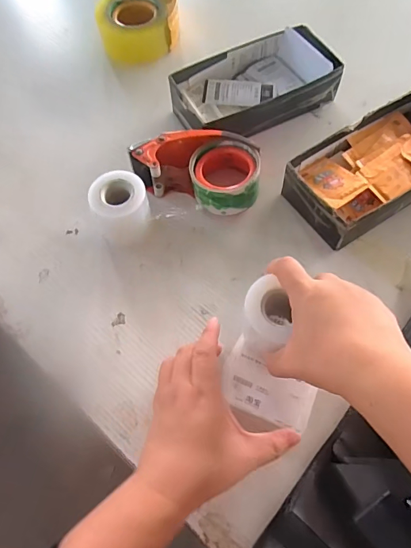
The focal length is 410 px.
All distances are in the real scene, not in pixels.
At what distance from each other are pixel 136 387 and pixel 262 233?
0.228 metres

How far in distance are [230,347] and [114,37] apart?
0.484m

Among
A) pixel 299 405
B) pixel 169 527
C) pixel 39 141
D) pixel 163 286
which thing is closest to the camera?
pixel 169 527

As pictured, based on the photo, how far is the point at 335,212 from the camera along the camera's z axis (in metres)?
0.432

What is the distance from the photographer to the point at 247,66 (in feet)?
1.906

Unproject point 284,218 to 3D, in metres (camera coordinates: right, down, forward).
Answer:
(0.097, -0.068, 0.501)

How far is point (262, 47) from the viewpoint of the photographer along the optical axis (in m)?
0.573

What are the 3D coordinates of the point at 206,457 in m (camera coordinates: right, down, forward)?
(0.001, 0.143, 0.318)

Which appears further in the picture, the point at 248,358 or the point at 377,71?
the point at 377,71

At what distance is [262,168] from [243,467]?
1.167ft

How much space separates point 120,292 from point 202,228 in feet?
0.408

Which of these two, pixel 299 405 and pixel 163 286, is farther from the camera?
pixel 163 286

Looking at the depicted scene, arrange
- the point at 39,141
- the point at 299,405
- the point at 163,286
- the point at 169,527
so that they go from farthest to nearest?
the point at 39,141 > the point at 163,286 > the point at 299,405 > the point at 169,527

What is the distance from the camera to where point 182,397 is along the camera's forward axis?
349 mm

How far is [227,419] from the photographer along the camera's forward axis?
34.0 cm

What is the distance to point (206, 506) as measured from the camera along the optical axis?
36.9 centimetres

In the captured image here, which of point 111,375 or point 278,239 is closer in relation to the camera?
point 111,375

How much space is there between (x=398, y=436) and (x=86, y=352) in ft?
0.994

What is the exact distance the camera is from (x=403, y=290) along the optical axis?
45.4cm

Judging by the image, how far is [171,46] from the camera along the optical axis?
0.630 metres

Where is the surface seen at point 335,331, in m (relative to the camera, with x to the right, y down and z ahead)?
(0.095, 0.042, 0.297)

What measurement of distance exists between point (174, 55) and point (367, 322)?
536mm

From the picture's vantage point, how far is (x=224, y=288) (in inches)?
18.09
